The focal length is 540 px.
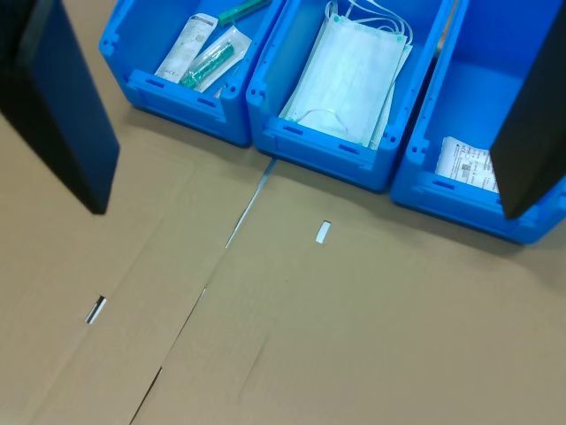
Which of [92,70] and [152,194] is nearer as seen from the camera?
[152,194]

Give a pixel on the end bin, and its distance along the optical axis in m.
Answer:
(460, 80), 0.640 m

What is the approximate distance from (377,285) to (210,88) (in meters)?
0.298

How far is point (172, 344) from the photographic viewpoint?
0.487 meters

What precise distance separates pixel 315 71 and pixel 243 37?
0.344 ft

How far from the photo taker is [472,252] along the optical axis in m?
0.549

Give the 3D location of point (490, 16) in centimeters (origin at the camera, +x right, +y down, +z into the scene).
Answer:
(22.0, -20.9, 59.2)

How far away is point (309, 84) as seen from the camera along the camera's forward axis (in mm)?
619

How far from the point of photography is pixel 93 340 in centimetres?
48.7

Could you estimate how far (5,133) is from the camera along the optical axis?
604 mm

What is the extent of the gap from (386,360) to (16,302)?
1.111 ft

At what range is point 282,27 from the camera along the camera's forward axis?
0.528 m

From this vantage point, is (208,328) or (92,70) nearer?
(208,328)

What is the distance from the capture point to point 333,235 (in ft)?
1.816

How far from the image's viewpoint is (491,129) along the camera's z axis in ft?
2.001

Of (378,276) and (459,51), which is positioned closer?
(378,276)

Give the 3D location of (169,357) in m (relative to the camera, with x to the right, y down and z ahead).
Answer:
(-0.102, 0.128, 0.482)

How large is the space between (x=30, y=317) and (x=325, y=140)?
319 mm
